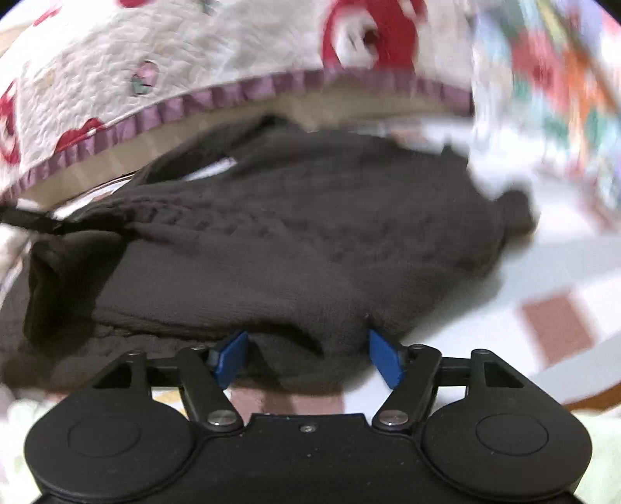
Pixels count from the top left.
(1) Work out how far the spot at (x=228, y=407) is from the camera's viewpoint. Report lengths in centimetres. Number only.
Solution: 6.1
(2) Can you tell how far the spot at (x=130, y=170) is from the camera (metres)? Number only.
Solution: 0.547
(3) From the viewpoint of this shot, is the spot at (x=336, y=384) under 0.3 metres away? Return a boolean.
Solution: True
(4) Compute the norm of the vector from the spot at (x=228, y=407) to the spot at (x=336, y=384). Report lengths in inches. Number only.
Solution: 3.5
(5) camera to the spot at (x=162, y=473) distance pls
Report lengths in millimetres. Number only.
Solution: 38
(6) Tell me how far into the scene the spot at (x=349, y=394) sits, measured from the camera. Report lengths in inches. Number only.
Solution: 5.6
